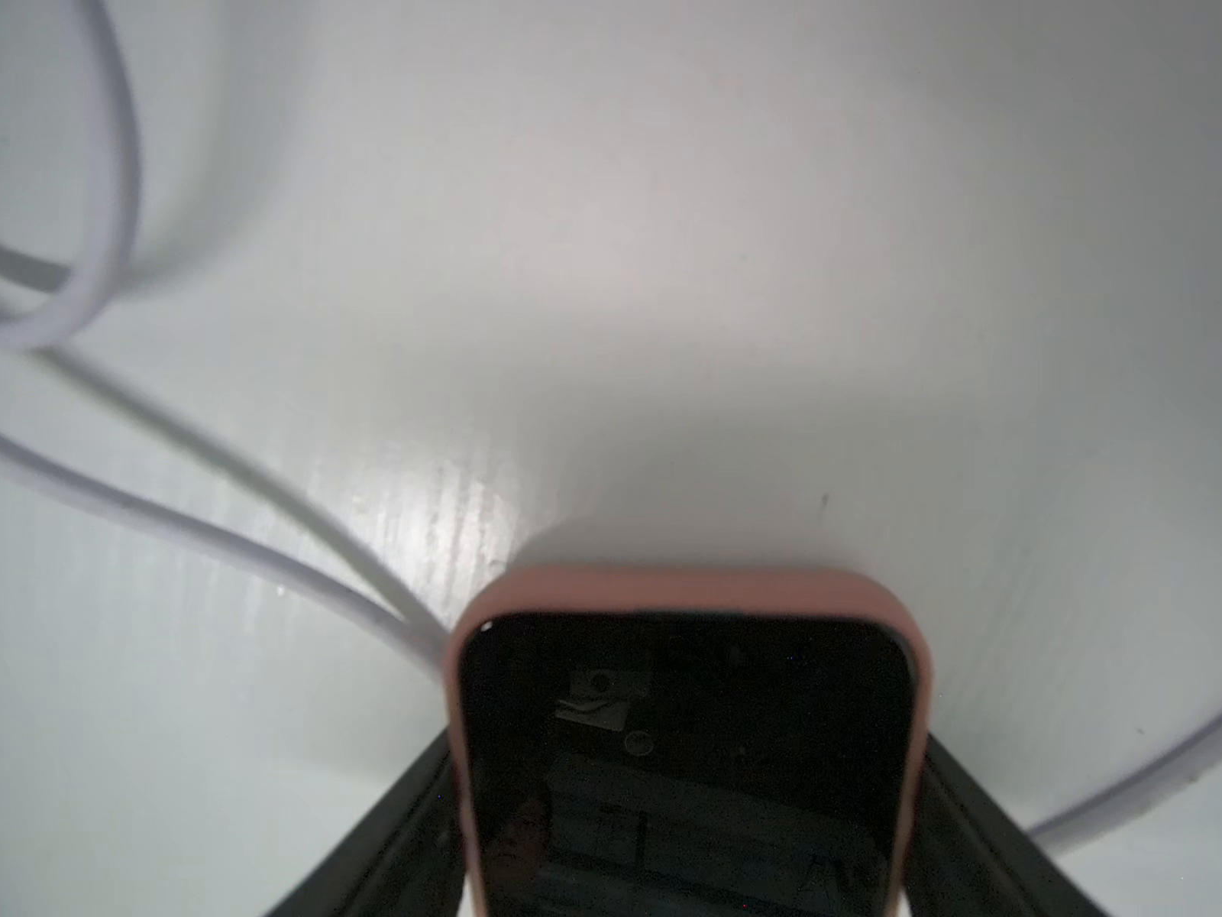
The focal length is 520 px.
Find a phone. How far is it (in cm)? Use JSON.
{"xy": [686, 754], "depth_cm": 8.1}
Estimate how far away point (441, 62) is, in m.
0.07
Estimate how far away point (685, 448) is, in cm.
8.4
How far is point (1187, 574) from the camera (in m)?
0.09
